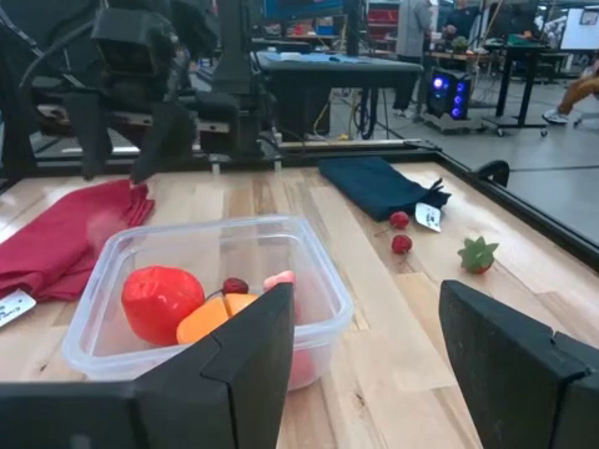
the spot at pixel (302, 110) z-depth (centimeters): 120
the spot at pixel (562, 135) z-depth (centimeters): 418
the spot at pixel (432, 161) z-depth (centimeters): 77
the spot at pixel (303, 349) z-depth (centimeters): 25
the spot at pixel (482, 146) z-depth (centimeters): 380
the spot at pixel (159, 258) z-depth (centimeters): 37
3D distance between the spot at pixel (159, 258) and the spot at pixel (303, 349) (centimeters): 18
